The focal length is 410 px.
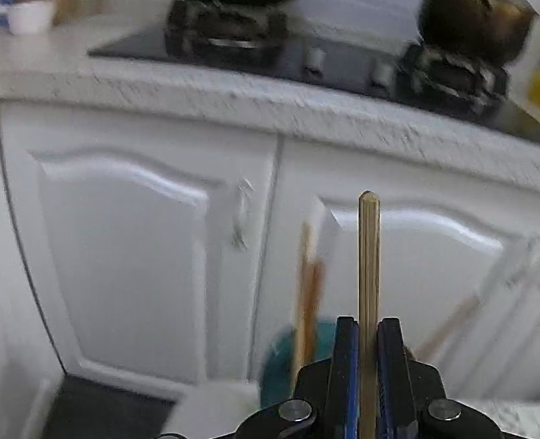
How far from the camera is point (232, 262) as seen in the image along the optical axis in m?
0.627

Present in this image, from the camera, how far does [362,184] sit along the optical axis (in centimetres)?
53.1

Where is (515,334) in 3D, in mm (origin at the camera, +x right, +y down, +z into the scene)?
(464, 224, 667)

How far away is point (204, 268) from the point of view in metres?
0.640

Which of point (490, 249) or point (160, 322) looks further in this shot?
point (160, 322)

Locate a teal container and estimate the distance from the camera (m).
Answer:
[278,372], 0.316 m

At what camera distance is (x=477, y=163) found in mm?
468

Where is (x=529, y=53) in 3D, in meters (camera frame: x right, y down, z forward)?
(0.662, -0.459, 0.869)

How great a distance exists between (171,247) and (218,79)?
0.265 metres

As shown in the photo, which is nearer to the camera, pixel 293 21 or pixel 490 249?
pixel 490 249

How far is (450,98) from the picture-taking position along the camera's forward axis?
60.1 cm

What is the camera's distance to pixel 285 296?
65.6 centimetres

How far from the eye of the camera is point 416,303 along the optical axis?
0.639 m

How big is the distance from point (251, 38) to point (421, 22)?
314 mm

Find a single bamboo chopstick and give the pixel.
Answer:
(368, 265)

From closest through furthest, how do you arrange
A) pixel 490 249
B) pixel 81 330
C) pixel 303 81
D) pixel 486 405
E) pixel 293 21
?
pixel 486 405, pixel 303 81, pixel 490 249, pixel 81 330, pixel 293 21

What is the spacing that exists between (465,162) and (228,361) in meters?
0.562

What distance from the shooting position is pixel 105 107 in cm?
50.5

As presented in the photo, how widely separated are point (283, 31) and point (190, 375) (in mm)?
704
